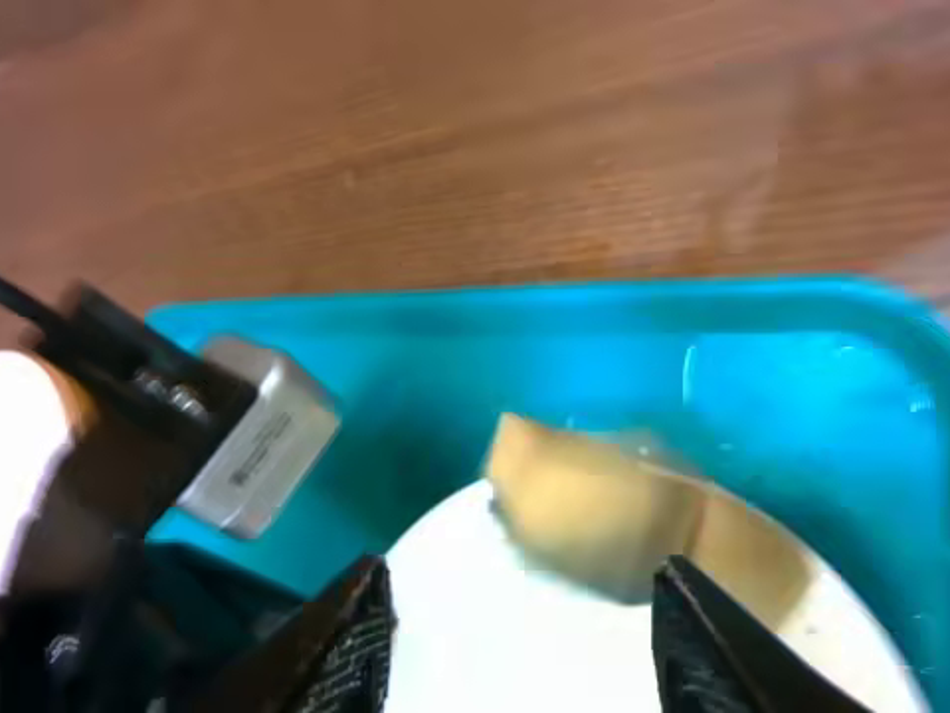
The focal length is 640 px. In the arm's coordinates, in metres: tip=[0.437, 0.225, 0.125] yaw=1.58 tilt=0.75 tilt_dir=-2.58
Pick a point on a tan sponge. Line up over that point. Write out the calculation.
Tan sponge: pixel (584, 519)
Where the gripper would land: (666, 540)
Offset right in the image ~ -0.022 m
Offset up in the image ~ 0.005 m
Image right, in the arm's axes = (cos(yaw), sin(yaw)) = (cos(1.58), sin(1.58)) = (-0.009, 1.000)
Image up, in the arm's axes = (-sin(yaw), cos(yaw)) = (-1.000, -0.009)
Move = offset right * image right + offset up * image up = -0.022 * (-0.009, 1.000) + 0.005 * (-1.000, -0.009) = (-0.005, -0.022) m
Target = tip + move = (0.437, 0.225) + (-0.005, -0.022) = (0.432, 0.203) m
Distance to move = sqrt((-0.005)**2 + (-0.022)**2) = 0.023 m
Lined up already (within 0.02 m)? 0.023 >= 0.02, so no
